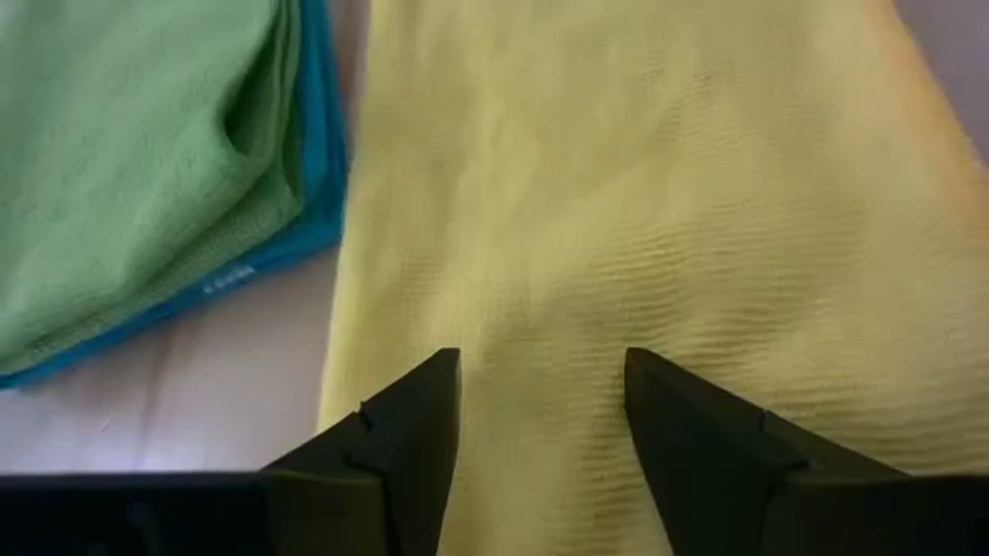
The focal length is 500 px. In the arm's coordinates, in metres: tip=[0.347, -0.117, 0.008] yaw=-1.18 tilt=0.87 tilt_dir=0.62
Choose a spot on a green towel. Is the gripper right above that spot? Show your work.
Green towel: pixel (149, 159)
Going straight down, the gripper lands at: (548, 375)
Offset right in the image ≈ -0.125 m
Offset up in the image ≈ 0.077 m
Image right, in the arm's axes = (cos(yaw), sin(yaw)) = (cos(-1.18), sin(-1.18)) = (0.381, -0.925)
Image up, in the arm's axes = (-sin(yaw), cos(yaw)) = (0.925, 0.381)
Move = offset right · image right + offset up · image up = -0.125 · (0.381, -0.925) + 0.077 · (0.925, 0.381) = (0.024, 0.145) m
New position = tip + move = (0.347, -0.117) + (0.024, 0.145) = (0.371, 0.028) m
Length of the move = √(0.024² + 0.145²) = 0.147 m
Lined up (within 0.02 m)? 0.147 ≥ 0.02, so no
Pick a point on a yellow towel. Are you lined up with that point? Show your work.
Yellow towel: pixel (671, 176)
Going straight down, the gripper lands at: (548, 375)
Offset right in the image ≈ 0.035 m
Offset up in the image ≈ 0.051 m
Image right, in the arm's axes = (cos(yaw), sin(yaw)) = (cos(-1.18), sin(-1.18)) = (0.381, -0.925)
Image up, in the arm's axes = (-sin(yaw), cos(yaw)) = (0.925, 0.381)
Move = offset right · image right + offset up · image up = 0.035 · (0.381, -0.925) + 0.051 · (0.925, 0.381) = (0.061, -0.013) m
New position = tip + move = (0.347, -0.117) + (0.061, -0.013) = (0.408, -0.130) m
Length of the move = √(0.061² + (-0.013)²) = 0.062 m
Lined up (within 0.02 m)? 0.062 ≥ 0.02, so no
